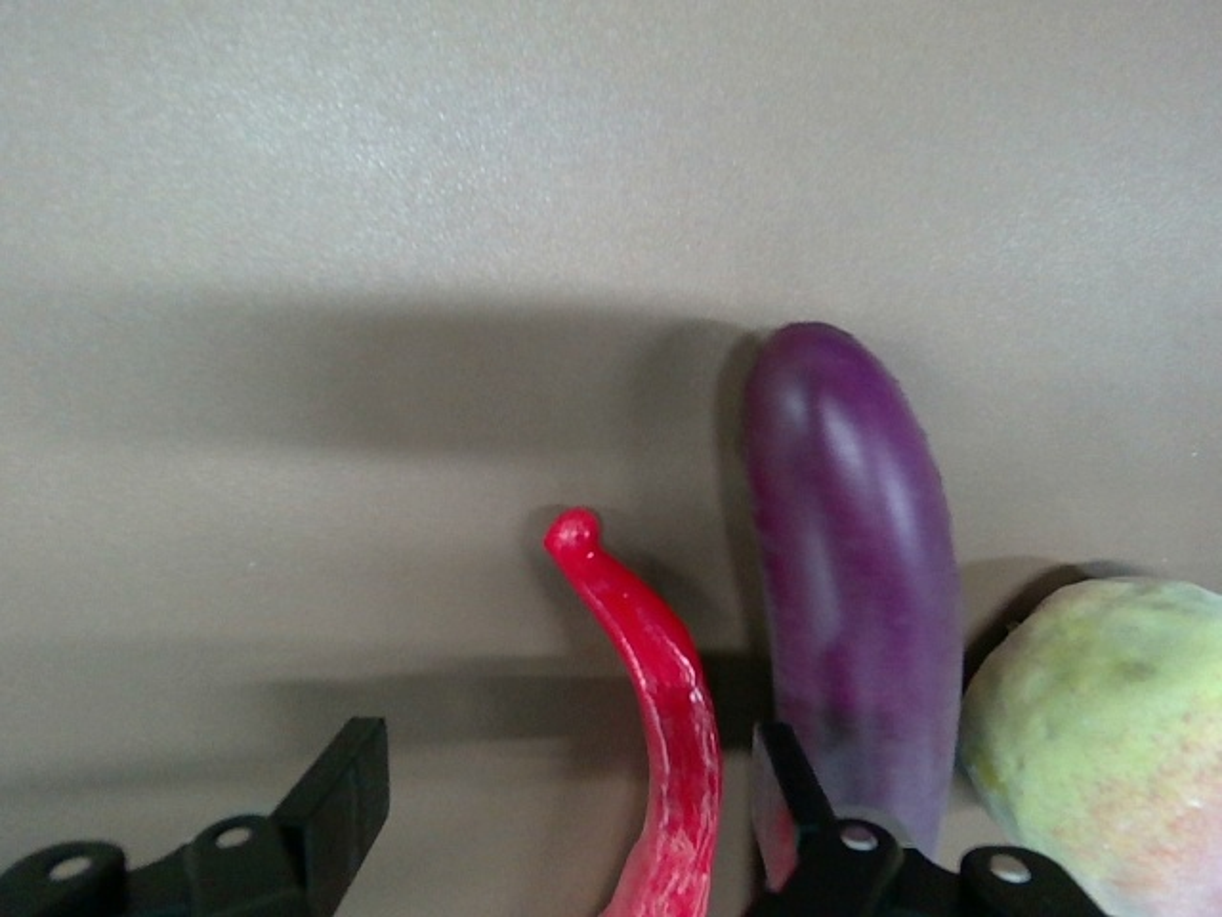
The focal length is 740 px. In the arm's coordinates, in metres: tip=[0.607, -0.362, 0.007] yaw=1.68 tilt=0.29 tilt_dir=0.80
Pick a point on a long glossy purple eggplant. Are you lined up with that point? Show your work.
Long glossy purple eggplant: pixel (850, 511)
Where the gripper would land: (562, 706)
Gap right in the picture: about 0.053 m
Gap up in the picture: about 0.058 m
Picture right, in the arm's axes = (cos(yaw), sin(yaw)) = (cos(1.68), sin(1.68)) = (-0.109, 0.994)
Picture up, in the arm's axes = (-sin(yaw), cos(yaw)) = (-0.994, -0.109)
Move = gap right * picture right + gap up * picture up = 0.053 * (-0.109, 0.994) + 0.058 * (-0.994, -0.109) = (-0.063, 0.046) m
Goal = tip + move = (0.607, -0.362) + (-0.063, 0.046) = (0.544, -0.316) m
Distance to move = sqrt((-0.063)^2 + 0.046^2) = 0.078 m
Lined up (within 0.02 m)? 0.078 >= 0.02, so no
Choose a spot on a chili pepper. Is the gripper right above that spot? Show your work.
Chili pepper: pixel (669, 870)
Where the gripper would land: (562, 706)
Gap right in the picture: about 0.021 m
Gap up in the picture: about -0.032 m
Picture right, in the arm's axes = (cos(yaw), sin(yaw)) = (cos(1.68), sin(1.68)) = (-0.109, 0.994)
Picture up, in the arm's axes = (-sin(yaw), cos(yaw)) = (-0.994, -0.109)
Move = gap right * picture right + gap up * picture up = 0.021 * (-0.109, 0.994) + (-0.032) * (-0.994, -0.109) = (0.030, 0.024) m
Goal = tip + move = (0.607, -0.362) + (0.030, 0.024) = (0.637, -0.338) m
Distance to move = sqrt(0.030^2 + 0.024^2) = 0.038 m
Lined up (within 0.02 m)? 0.038 >= 0.02, so no
